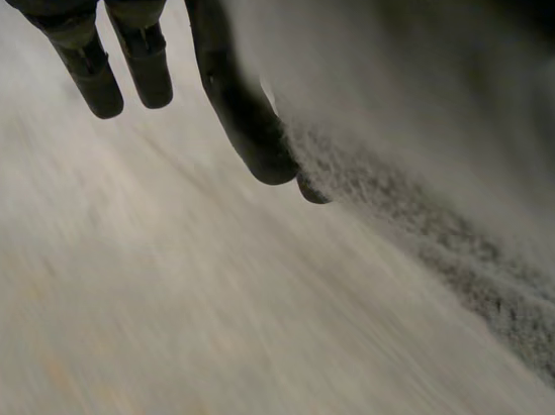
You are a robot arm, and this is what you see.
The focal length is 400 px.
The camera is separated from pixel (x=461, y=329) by 0.585 meters.
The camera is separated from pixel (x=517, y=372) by 0.556 meters.
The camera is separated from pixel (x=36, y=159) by 0.724 meters.
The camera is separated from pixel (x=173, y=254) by 0.633 meters.
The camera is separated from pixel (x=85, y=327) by 0.570 meters.
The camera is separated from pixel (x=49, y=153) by 0.731 meters.
